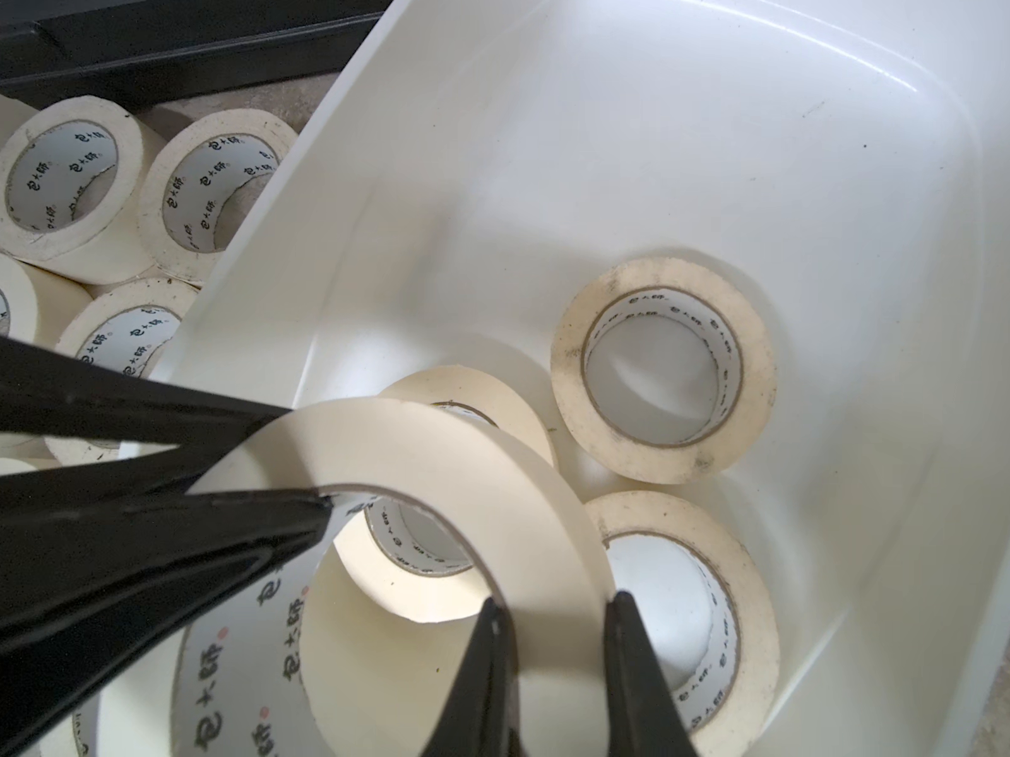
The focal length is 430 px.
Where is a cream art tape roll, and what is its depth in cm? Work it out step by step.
Position in the image: (81, 137)
Edge pixels: (61, 274), (80, 96)
Size in pixels = √((80 - 61)² + (274 - 96)²) = 179 px
Actual size ≈ 11.9 cm
Depth = focal length · actual size / size in pixels = 430 · 11.9 / 179 = 28.6 cm
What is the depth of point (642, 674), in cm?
7.1
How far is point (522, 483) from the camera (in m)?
0.09
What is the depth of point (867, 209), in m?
0.26
